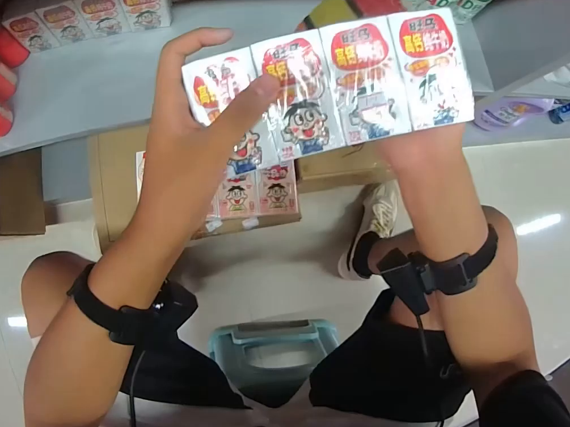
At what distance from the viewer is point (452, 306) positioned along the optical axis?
11.88 inches

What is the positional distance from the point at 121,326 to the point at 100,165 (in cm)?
30.4

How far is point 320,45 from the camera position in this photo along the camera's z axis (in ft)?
0.721

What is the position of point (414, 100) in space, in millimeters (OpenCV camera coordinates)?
(90, -79, 223)

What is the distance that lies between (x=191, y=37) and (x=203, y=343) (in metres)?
0.822

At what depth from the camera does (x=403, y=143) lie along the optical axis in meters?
0.265

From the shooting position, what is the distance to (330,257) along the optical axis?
35.54 inches

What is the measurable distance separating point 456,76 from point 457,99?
0.056 feet

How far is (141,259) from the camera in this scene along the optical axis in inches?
8.98

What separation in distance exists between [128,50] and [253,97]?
0.253 meters

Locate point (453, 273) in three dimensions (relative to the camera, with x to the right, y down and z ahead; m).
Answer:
(0.150, 0.056, 0.283)

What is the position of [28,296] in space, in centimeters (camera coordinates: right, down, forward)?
(-28.1, 9.4, 29.7)

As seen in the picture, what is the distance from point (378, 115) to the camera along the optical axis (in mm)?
231

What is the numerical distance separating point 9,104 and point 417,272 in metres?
0.522

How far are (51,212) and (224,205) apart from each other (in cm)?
74.5

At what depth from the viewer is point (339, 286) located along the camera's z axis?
0.947 m

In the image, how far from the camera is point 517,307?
10.90 inches

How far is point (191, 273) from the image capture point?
86.4 cm
